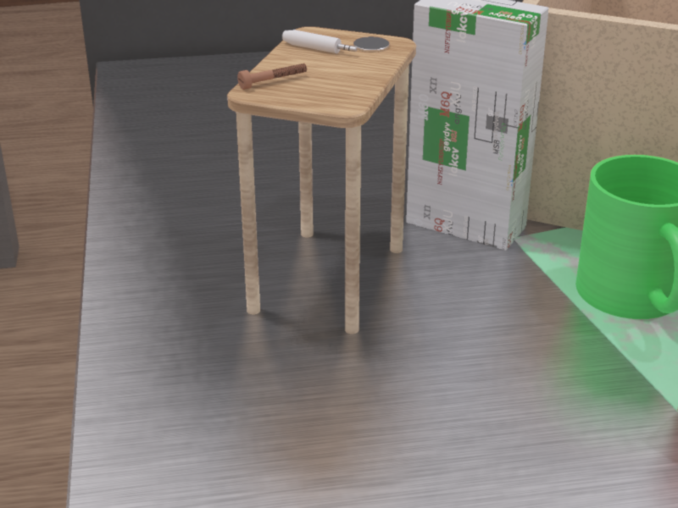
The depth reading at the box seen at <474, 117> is 79.0cm.
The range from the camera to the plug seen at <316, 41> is 73.0cm.
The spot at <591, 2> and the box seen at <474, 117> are 29.8cm apart.
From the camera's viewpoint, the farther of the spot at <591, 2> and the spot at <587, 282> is the spot at <591, 2>.
